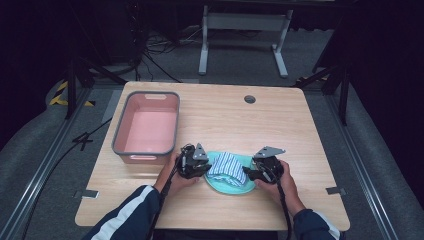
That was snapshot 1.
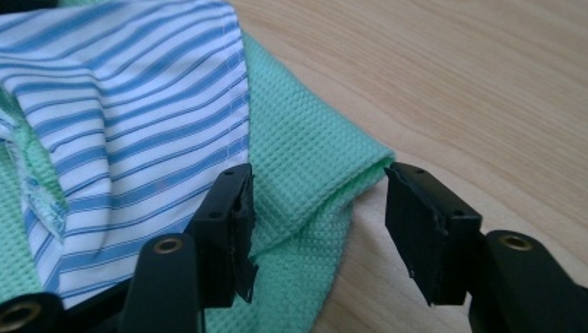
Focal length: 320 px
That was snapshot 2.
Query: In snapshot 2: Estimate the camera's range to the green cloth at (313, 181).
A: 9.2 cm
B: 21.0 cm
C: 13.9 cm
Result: A
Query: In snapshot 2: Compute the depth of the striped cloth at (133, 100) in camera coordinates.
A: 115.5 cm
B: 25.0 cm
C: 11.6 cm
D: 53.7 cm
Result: C
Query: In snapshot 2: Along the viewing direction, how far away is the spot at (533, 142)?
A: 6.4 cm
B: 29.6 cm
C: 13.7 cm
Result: C
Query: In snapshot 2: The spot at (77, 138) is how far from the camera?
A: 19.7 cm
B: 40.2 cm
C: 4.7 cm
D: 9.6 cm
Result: D
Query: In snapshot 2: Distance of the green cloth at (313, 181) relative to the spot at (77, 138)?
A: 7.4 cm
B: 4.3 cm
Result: A
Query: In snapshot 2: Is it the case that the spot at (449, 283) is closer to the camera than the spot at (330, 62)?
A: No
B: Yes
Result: B
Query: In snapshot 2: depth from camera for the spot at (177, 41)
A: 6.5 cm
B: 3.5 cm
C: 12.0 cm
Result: C
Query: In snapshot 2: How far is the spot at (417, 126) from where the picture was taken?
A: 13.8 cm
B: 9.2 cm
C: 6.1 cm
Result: A
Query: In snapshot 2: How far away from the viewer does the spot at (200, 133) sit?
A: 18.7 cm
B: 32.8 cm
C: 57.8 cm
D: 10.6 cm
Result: D
